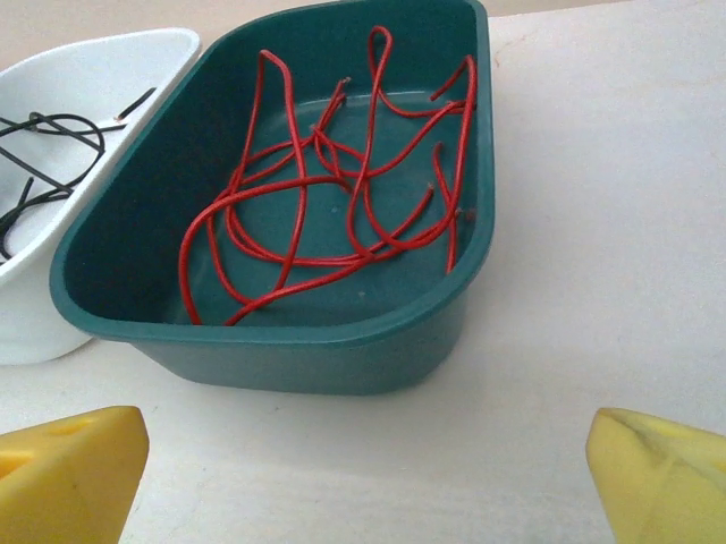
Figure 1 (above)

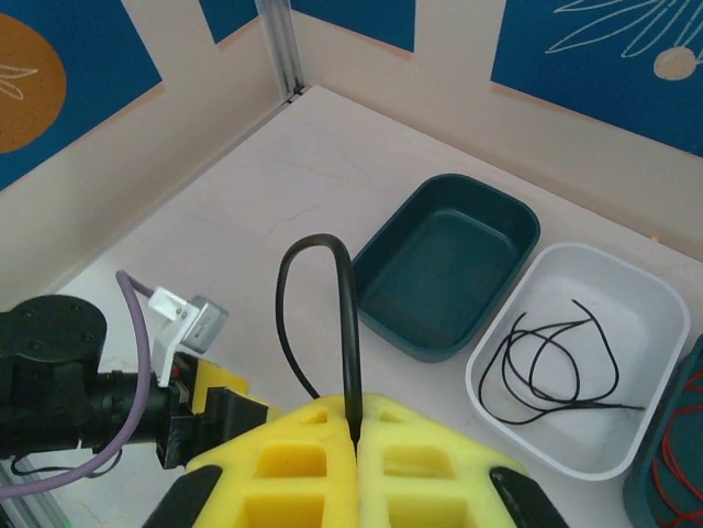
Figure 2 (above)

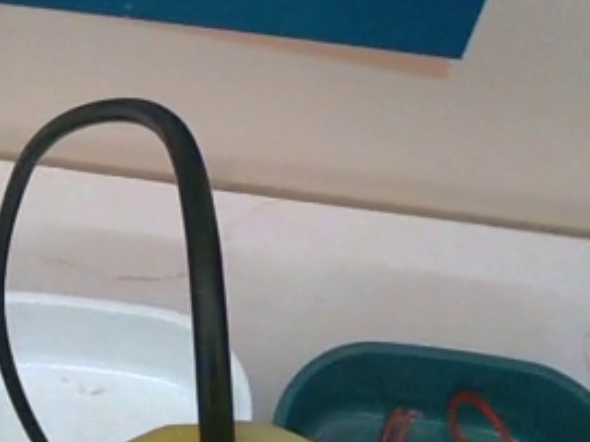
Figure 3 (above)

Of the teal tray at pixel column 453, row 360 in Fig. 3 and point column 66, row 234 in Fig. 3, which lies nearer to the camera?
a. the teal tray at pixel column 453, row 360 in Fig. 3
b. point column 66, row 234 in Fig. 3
a
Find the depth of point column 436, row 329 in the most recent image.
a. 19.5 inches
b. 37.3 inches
a
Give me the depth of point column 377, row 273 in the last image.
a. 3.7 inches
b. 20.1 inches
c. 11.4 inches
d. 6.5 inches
b
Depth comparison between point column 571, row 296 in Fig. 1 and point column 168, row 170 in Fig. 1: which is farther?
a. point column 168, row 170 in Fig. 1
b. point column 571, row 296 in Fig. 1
a
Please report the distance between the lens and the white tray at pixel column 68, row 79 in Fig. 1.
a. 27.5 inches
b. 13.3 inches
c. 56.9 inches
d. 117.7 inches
b
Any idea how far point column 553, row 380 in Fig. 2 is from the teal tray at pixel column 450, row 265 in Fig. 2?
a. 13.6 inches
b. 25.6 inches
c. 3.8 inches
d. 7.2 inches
d
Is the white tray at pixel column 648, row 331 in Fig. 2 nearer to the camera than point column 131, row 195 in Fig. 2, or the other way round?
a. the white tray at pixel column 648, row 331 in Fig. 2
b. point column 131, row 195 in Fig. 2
a
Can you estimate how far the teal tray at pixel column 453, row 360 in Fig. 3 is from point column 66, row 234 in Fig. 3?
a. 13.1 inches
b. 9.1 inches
b
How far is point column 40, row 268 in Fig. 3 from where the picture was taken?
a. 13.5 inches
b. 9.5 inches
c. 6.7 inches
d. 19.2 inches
d
